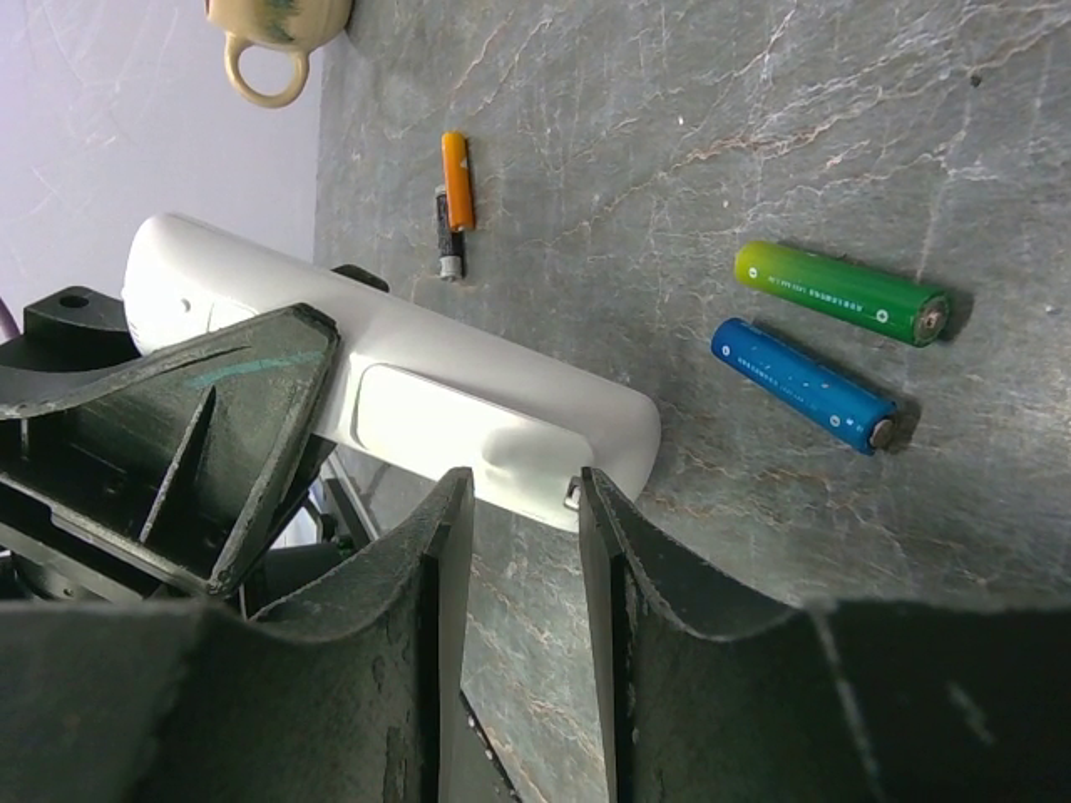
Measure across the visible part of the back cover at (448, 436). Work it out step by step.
Real size ≈ 5.5 cm
Endpoints: (357, 402), (569, 481)
Apparent size = √((569 − 357)² + (481 − 402)²) = 226 px
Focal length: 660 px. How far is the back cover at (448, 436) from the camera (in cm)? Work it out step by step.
Distance = focal length × real size / apparent size = 660 × 5.5 / 226 = 16.1 cm
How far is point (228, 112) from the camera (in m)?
0.559
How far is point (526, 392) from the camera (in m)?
0.157
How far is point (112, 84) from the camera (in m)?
0.520
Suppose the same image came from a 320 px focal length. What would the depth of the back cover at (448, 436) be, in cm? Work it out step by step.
Distance = focal length × real size / apparent size = 320 × 5.5 / 226 = 7.8 cm
